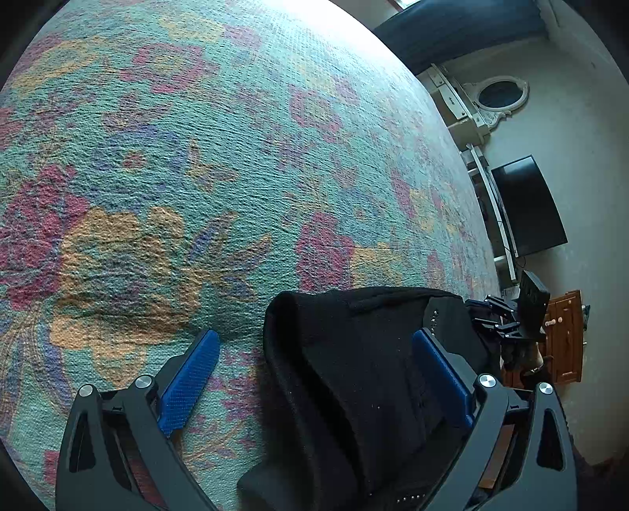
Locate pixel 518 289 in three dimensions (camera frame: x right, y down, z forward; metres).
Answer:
(1.532, 0.195, 1.326)

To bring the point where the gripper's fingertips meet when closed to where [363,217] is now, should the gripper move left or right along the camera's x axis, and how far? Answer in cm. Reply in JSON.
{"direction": "right", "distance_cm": 4.0}

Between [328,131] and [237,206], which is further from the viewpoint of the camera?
[328,131]

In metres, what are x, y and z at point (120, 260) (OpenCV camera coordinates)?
(-0.077, -0.001, 0.074)

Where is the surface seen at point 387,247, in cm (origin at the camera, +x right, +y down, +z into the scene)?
(6.3, -1.4, 20.5)

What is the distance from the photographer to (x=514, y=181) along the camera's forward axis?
145.0cm

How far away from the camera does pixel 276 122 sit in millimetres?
153

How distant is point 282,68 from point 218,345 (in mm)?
246

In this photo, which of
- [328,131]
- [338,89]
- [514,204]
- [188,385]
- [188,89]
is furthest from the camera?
[514,204]

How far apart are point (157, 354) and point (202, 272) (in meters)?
0.041

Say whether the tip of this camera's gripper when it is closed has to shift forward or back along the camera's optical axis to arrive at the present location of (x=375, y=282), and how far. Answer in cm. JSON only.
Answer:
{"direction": "forward", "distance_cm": 4.9}

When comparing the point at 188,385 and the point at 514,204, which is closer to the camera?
the point at 188,385

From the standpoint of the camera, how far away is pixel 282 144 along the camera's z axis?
0.497 ft

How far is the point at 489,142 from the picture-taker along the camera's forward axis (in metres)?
1.789

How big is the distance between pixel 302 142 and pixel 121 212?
0.135 metres

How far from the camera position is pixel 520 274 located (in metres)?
1.426

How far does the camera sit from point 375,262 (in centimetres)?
18.7

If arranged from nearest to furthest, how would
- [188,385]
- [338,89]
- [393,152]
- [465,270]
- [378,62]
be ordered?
[188,385] → [338,89] → [393,152] → [465,270] → [378,62]

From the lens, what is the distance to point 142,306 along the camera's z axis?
76 mm

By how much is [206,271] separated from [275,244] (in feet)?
0.136

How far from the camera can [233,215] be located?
0.115m

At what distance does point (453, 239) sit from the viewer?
1.276ft

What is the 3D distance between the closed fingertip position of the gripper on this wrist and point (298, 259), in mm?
38

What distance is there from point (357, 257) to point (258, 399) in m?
0.116

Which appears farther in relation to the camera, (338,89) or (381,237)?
(338,89)

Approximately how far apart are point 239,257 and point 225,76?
142 millimetres

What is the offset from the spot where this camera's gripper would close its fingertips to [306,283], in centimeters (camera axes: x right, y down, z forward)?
(-0.4, -2.4, 0.5)
